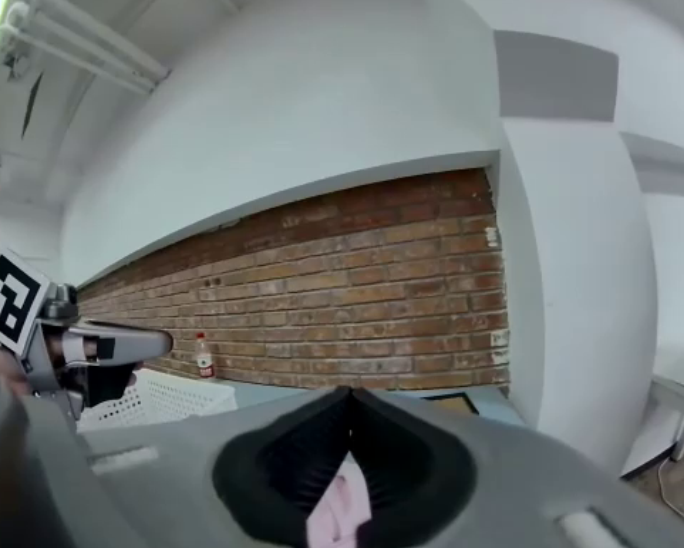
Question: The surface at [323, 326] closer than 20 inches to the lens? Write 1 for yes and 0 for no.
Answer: 0

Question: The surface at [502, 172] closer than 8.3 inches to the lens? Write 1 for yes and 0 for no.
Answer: 0

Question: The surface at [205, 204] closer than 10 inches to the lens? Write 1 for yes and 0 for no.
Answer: 0

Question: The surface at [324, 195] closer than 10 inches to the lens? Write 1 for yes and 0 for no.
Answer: 0

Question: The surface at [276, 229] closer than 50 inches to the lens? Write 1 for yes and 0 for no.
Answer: 1

